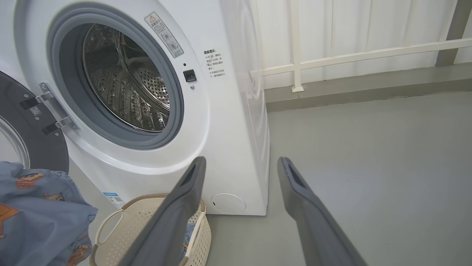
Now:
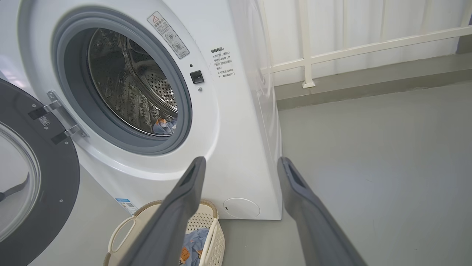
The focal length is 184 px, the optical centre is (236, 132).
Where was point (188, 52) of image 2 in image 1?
[182, 52]
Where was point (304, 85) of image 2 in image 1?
[293, 90]
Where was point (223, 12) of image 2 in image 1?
[216, 17]
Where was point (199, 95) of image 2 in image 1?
[191, 93]
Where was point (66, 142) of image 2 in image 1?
[56, 133]
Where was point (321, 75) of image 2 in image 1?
[310, 80]
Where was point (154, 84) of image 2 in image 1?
[146, 81]
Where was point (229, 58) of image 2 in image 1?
[220, 60]
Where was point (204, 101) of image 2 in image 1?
[196, 99]
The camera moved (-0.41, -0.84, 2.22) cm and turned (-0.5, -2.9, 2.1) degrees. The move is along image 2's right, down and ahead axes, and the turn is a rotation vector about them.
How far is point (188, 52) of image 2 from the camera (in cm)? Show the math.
Same point in image 1: (182, 52)
Lens distortion: small
Without the rotation = (182, 52) rotated by (0.5, 2.9, -2.1) degrees = (189, 53)
Shift in x = 189 - 188 = 1 px, too small to triangulate
Depth by eye: about 30.3 cm
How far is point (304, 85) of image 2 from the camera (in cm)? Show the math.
Same point in image 1: (293, 90)
Lens distortion: small
Without the rotation = (293, 90) rotated by (0.5, 2.9, -2.1) degrees = (302, 85)
Shift in x = 302 - 304 = -2 px, too small to triangulate
Depth by eye: about 107.2 cm
